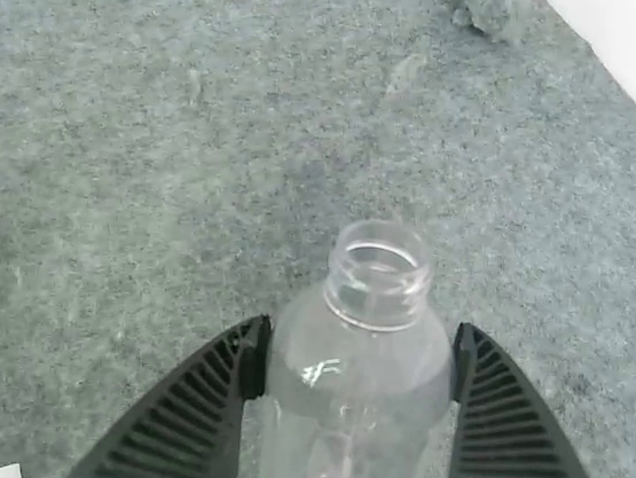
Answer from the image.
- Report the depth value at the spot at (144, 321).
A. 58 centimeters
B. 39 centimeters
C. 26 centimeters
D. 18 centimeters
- C
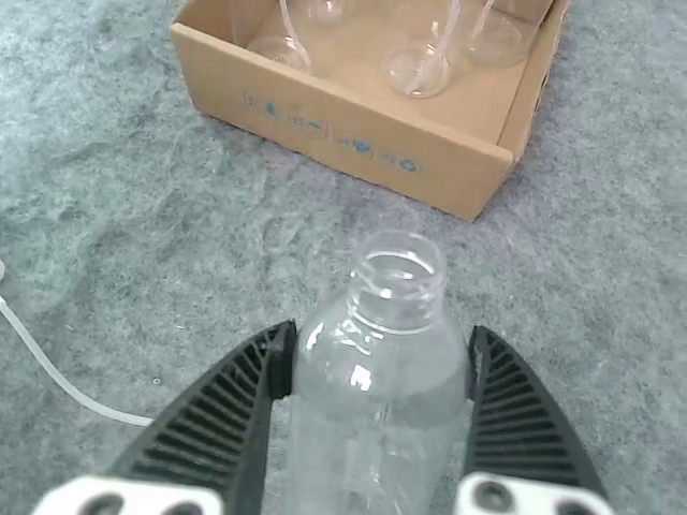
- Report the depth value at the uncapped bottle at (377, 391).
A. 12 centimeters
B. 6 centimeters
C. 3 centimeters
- A
